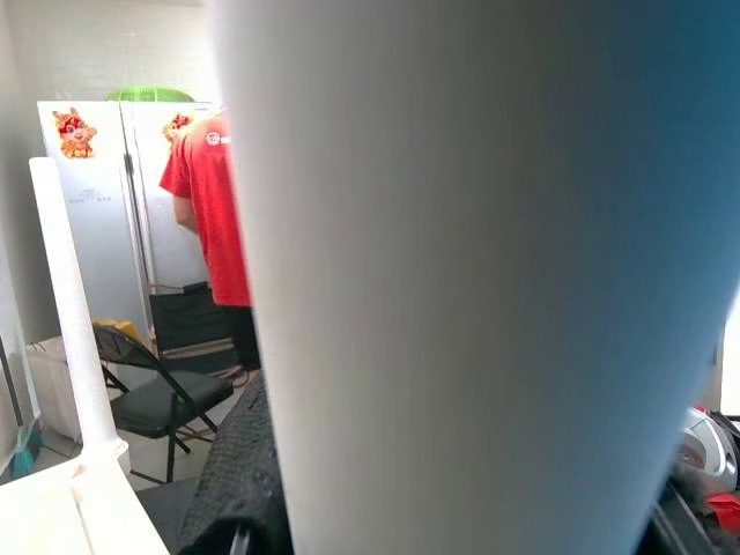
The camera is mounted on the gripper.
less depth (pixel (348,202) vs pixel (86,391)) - Pixel (348,202)
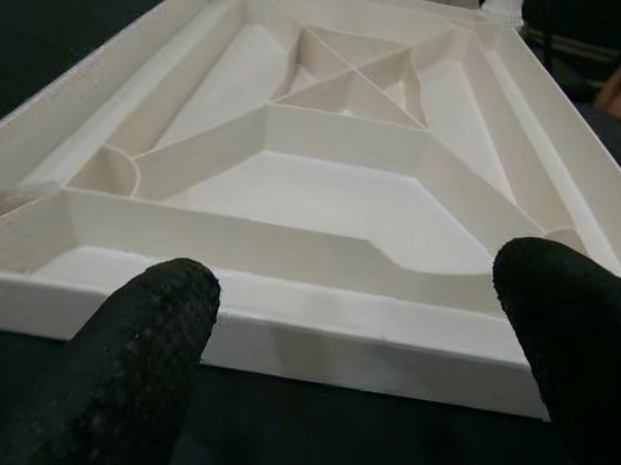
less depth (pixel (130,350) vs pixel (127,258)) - Pixel (130,350)
